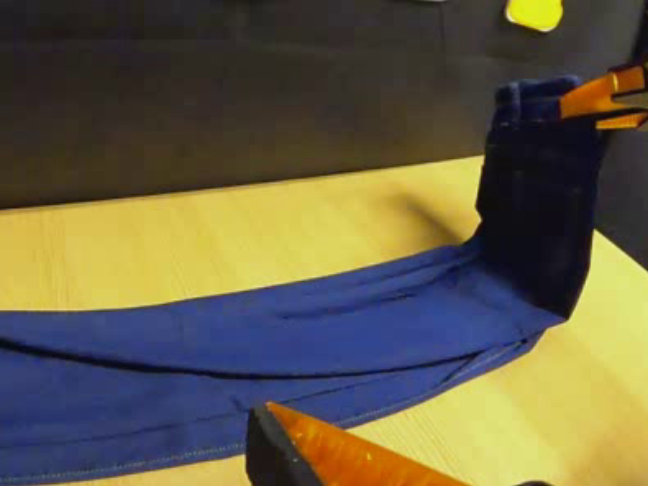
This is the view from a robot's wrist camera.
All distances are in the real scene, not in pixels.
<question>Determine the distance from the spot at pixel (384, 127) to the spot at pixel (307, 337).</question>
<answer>36.5 centimetres</answer>
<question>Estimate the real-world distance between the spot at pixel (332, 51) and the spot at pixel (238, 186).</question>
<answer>25.3 centimetres</answer>
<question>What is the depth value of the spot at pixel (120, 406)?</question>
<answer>40.6 centimetres</answer>
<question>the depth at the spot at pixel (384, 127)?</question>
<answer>73.7 centimetres</answer>
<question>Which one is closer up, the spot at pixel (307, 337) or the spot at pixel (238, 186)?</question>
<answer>the spot at pixel (307, 337)</answer>
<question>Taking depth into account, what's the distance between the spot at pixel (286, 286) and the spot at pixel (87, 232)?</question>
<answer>24.4 centimetres</answer>
